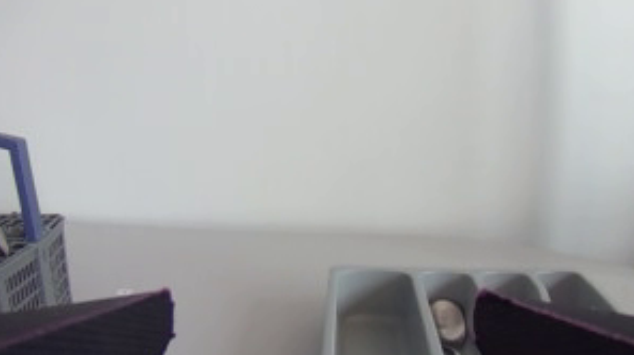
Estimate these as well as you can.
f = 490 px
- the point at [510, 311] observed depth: 0.095 metres
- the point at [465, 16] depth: 0.746 metres
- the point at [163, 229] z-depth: 0.796 metres
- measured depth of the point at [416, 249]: 0.742 metres
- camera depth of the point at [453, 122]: 0.784 metres
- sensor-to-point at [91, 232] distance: 0.758 metres
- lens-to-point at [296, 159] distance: 0.802 metres
